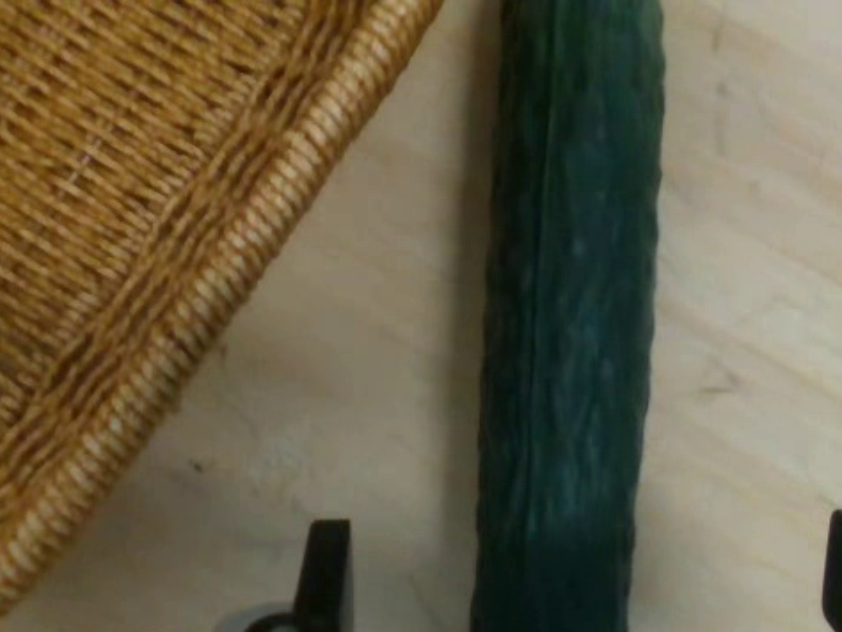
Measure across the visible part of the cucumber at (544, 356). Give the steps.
Physical span ~ 3.8 cm
Edges: (484, 354), (649, 362)
Apparent span = sqrt((649 - 484)**2 + (362 - 354)**2) = 165 px
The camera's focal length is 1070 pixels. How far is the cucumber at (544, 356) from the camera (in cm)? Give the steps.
Depth = focal length * physical span / apparent span = 1070 * 3.8 / 165 = 24.6 cm
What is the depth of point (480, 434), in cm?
25.6
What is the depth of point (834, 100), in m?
0.278
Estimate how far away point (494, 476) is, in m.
0.245
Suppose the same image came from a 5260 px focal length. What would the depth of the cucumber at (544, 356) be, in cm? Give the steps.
Depth = focal length * physical span / apparent span = 5260 * 3.8 / 165 = 121.1 cm
